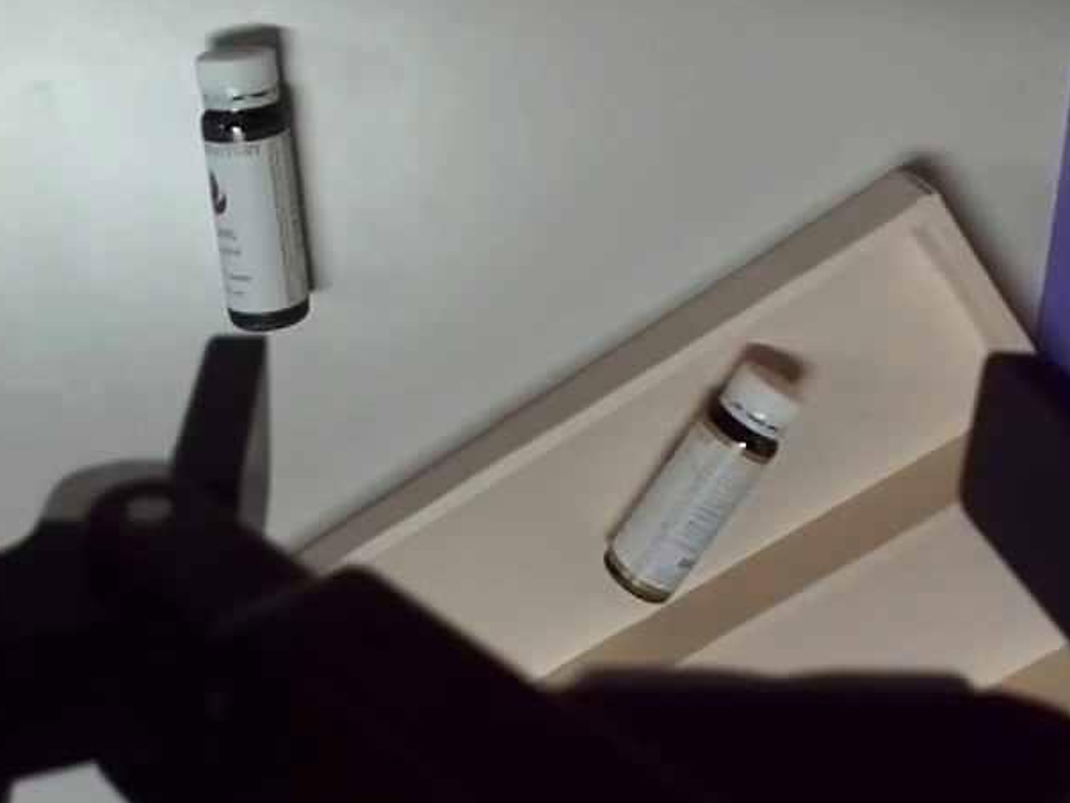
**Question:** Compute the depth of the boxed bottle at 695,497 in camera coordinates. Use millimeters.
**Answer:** 386 millimeters

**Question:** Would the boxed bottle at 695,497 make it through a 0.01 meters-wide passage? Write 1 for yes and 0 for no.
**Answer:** 0

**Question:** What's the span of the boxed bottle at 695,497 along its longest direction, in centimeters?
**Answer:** 8.5 centimeters

